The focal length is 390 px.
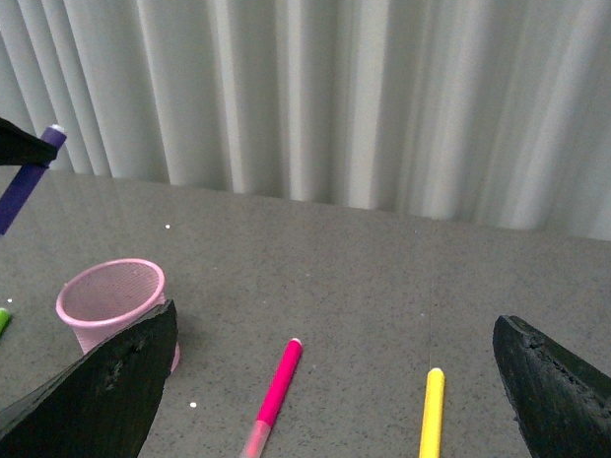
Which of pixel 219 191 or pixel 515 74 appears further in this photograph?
pixel 219 191

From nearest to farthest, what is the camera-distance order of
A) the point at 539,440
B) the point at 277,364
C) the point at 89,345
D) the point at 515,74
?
the point at 539,440
the point at 89,345
the point at 277,364
the point at 515,74

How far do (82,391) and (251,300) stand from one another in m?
0.408

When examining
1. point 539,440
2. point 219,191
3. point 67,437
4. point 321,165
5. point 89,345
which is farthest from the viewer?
point 219,191

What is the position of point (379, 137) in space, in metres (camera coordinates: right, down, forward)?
(0.115, -0.142, 0.612)

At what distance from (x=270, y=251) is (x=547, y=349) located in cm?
49.0

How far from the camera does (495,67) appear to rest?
543 mm

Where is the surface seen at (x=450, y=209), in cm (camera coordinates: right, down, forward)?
(23.7, -3.2, 64.0)

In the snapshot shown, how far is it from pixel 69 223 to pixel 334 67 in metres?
0.493

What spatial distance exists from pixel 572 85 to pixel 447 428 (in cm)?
46.8

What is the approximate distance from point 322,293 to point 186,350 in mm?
171

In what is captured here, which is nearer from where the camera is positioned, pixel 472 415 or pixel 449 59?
pixel 472 415

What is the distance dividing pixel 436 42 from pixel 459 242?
289 mm

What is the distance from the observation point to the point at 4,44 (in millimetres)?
717

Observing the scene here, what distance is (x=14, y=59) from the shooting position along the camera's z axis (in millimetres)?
717

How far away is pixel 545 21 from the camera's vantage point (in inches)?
19.84

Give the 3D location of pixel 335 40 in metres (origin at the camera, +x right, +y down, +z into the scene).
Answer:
(0.045, -0.283, 0.590)

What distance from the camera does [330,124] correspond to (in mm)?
651

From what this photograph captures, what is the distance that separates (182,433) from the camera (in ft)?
1.074

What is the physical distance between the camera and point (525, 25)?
513 mm

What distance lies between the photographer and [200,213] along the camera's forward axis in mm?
662

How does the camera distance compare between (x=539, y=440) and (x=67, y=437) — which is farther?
(x=539, y=440)

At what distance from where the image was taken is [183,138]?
0.717m
